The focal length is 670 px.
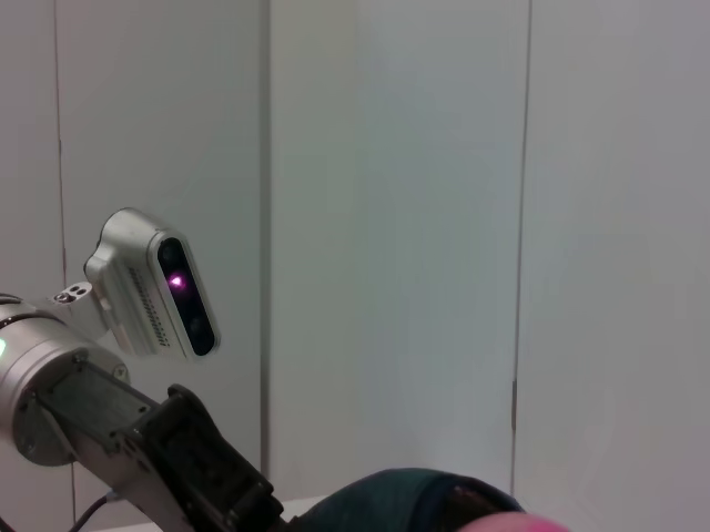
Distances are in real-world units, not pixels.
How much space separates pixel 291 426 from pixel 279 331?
16.3 centimetres

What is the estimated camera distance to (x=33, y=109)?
1170mm

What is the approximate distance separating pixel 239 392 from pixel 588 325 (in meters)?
0.963

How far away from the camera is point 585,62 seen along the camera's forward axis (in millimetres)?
451

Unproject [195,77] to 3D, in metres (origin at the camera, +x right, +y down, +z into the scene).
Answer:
(-0.302, -0.347, 1.223)

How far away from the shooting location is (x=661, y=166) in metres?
0.400

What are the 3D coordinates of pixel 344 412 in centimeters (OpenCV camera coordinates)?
(-2.4, 19.4, 89.8)

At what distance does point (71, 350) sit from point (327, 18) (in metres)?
0.663

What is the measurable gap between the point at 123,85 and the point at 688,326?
107.3 cm

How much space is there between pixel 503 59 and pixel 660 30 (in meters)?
0.153

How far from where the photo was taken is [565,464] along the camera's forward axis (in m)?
0.495

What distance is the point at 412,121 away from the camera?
2.209 ft

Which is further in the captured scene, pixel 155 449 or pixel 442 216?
pixel 442 216

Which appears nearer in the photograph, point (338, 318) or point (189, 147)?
point (338, 318)

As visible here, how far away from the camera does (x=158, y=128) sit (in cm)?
122.0

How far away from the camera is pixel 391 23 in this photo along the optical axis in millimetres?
706

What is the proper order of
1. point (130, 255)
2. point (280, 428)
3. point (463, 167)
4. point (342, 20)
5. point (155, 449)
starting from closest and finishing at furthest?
point (155, 449) → point (130, 255) → point (463, 167) → point (342, 20) → point (280, 428)

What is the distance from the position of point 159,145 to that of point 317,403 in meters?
0.568

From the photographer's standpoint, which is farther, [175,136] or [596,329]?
[175,136]

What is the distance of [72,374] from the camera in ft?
1.080

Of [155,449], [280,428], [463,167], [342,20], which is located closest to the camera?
[155,449]

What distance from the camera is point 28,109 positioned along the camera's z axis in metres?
1.168

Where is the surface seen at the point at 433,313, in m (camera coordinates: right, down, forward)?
(0.069, 0.044, 0.651)
